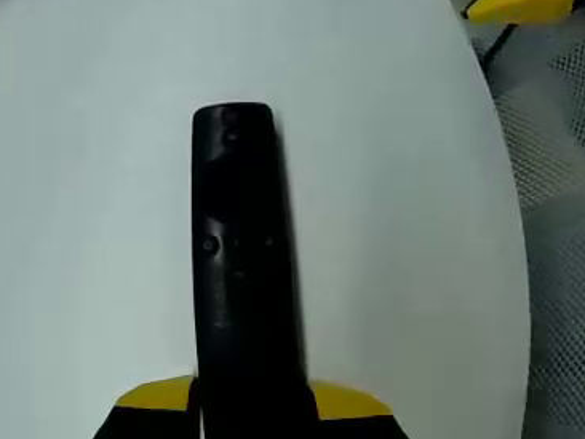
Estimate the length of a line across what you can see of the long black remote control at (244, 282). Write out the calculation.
True size ~ 3.6 cm
Endpoints: (193, 289), (293, 276)
Size in pixels = sqrt((293 - 193)**2 + (289 - 276)**2) = 101 px
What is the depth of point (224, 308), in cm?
11.4
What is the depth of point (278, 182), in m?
0.132
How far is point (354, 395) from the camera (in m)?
0.086
